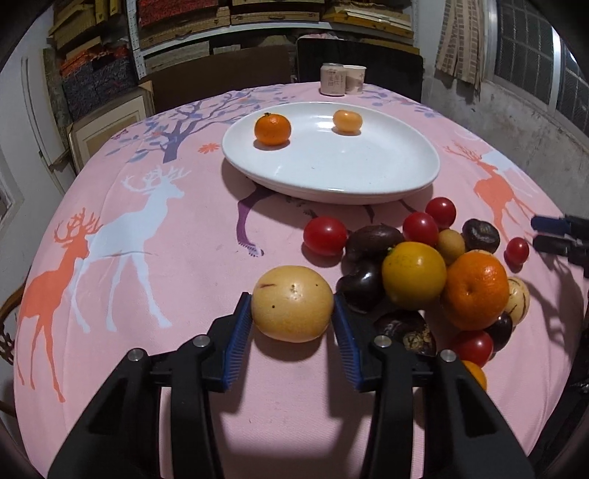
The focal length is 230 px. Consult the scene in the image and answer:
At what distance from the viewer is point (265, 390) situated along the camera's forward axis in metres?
0.105

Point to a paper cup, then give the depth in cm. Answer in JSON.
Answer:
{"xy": [354, 80], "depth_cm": 47.5}

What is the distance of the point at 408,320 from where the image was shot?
10.9cm

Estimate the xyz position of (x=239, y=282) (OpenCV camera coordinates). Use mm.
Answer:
(-36, 27, 153)

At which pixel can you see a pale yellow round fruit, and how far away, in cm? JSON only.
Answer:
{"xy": [292, 303], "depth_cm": 10.5}

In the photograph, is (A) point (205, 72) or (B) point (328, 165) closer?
(B) point (328, 165)

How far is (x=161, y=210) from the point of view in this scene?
0.206m

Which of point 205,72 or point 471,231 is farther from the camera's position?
point 205,72

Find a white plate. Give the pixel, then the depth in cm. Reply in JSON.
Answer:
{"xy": [368, 177], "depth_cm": 22.2}

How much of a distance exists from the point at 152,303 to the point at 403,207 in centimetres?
23.3

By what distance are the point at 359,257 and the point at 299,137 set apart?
0.702 ft

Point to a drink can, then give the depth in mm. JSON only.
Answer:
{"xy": [333, 80], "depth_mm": 457}

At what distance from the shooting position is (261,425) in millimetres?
91

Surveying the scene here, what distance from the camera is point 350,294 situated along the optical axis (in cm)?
12.6

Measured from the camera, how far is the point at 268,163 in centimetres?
24.2

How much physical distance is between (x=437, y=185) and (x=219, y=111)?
0.459 m

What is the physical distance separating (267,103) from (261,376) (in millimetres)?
513

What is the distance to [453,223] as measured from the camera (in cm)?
18.6

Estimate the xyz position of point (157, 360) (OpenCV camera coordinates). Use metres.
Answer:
(-0.051, 0.045, 0.067)

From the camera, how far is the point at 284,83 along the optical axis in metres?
1.142

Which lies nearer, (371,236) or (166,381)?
(166,381)
